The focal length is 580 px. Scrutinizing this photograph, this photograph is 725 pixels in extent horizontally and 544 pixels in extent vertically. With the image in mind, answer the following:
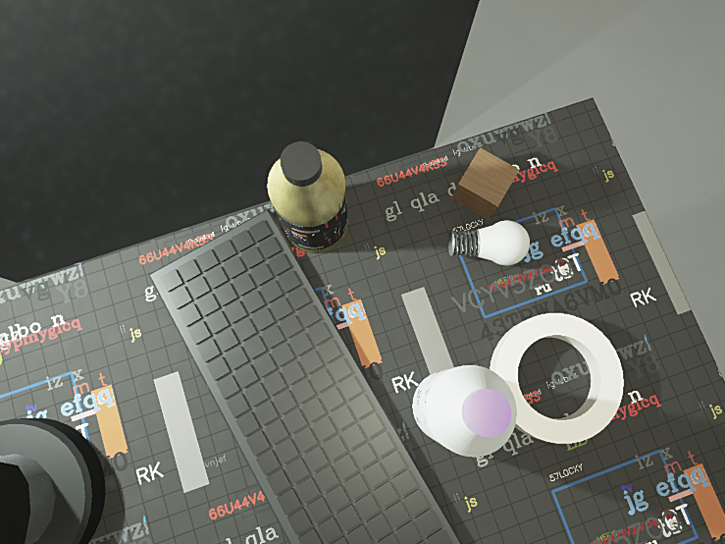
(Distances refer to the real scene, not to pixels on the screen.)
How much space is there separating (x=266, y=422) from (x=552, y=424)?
0.838 feet

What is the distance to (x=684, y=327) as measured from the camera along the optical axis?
55.9cm

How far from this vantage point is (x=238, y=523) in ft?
1.709

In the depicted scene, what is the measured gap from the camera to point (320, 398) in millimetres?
530

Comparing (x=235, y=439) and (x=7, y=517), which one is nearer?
(x=7, y=517)

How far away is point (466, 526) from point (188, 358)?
0.297 meters

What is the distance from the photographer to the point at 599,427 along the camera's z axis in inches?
20.33

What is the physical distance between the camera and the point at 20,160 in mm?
823

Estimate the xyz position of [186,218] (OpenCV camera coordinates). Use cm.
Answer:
(-37.3, -11.4, 123.5)

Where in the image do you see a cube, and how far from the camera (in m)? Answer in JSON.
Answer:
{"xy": [485, 184], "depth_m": 0.542}

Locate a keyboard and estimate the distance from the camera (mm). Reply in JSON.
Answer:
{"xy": [300, 404], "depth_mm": 528}

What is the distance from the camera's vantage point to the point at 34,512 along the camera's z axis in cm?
46.1

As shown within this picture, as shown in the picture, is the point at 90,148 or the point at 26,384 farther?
the point at 90,148

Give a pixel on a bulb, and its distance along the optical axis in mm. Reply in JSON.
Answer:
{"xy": [491, 243], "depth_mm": 537}

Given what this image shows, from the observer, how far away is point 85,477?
0.496 meters

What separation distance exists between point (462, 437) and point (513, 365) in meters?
0.147

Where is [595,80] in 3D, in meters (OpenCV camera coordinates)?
(0.548, -0.452, 1.364)

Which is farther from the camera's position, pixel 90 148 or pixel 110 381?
pixel 90 148

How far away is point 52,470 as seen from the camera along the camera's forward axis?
496mm

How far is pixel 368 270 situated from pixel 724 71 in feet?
4.144
